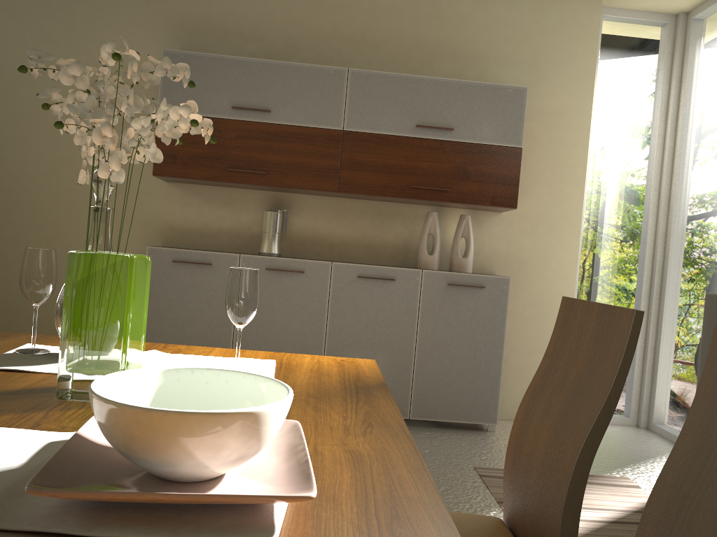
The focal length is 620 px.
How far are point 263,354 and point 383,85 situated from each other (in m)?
2.70

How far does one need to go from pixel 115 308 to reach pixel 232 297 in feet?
1.00

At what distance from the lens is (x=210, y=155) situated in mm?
3872

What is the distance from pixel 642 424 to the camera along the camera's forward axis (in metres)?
4.49

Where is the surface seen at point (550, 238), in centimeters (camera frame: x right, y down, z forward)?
(135, -21, 436)

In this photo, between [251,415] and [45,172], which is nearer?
[251,415]

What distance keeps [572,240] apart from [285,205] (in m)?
2.02

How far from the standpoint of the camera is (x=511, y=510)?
1.44m

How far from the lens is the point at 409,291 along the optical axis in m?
3.97

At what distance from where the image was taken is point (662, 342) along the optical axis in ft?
14.5

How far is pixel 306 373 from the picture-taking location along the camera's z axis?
4.73 ft

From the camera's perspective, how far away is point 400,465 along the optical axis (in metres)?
0.85

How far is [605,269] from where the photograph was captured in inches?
178

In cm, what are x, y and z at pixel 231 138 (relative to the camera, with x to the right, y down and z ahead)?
(-79, -81, 388)

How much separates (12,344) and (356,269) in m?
2.60

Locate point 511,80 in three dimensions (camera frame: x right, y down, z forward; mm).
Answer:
(1063, -1311, 4315)

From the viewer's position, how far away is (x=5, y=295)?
13.6ft

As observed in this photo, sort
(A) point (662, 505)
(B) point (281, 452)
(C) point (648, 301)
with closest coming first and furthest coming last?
(B) point (281, 452), (A) point (662, 505), (C) point (648, 301)

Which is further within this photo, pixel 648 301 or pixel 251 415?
pixel 648 301

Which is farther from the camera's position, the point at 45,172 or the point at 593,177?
the point at 593,177

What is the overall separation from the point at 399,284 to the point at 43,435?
320 cm

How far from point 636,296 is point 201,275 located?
308 centimetres

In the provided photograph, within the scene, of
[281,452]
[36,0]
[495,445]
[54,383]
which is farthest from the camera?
[36,0]
